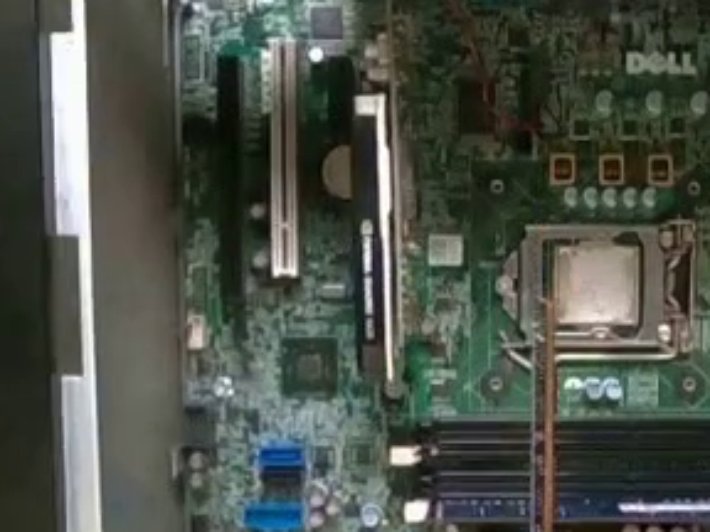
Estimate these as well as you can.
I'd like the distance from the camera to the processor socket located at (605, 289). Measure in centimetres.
36.4 centimeters
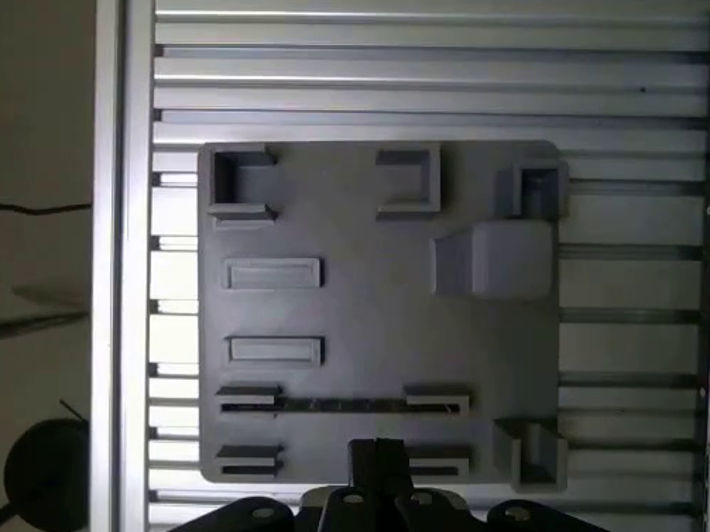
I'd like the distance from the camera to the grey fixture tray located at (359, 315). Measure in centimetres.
33.2 centimeters
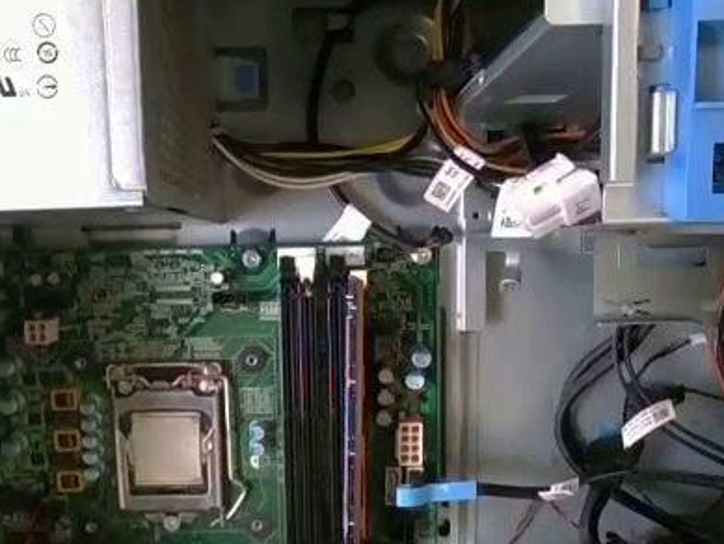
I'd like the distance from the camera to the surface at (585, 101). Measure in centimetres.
26.5 centimeters
